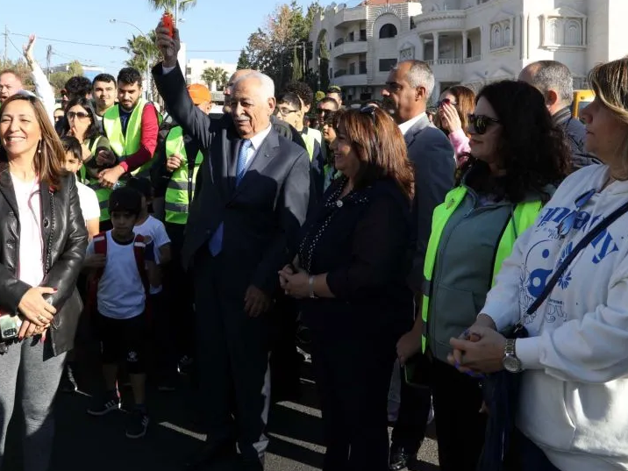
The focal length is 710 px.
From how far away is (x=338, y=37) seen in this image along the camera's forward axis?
65.8 metres

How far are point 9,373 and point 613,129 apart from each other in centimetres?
295

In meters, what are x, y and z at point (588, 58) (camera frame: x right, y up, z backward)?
(16.13, 10.42, -40.83)

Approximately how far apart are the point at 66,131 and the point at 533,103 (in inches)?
208

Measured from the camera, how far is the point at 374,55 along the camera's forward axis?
201 feet

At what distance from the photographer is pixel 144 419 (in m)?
4.96

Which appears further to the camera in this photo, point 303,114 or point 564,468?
point 303,114

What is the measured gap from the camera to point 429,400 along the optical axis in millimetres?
4448

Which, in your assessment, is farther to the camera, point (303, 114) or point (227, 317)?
point (303, 114)

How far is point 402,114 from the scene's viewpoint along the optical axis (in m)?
4.50

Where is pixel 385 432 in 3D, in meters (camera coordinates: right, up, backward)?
(0.37, -1.01, -3.62)

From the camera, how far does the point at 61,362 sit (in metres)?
3.71

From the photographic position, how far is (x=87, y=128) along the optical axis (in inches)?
249

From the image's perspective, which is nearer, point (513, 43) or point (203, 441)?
point (203, 441)

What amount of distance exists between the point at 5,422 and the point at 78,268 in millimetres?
818

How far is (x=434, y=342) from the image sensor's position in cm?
302

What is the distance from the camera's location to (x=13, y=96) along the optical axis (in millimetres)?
3691

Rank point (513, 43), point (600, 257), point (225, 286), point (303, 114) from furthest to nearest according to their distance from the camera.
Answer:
point (513, 43), point (303, 114), point (225, 286), point (600, 257)

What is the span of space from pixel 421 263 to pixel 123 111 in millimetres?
3802

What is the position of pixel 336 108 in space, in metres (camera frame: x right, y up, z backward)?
(0.26, 1.47, -8.12)

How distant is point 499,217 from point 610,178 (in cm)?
77

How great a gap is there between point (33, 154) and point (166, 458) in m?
2.09

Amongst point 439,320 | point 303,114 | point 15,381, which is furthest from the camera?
point 303,114
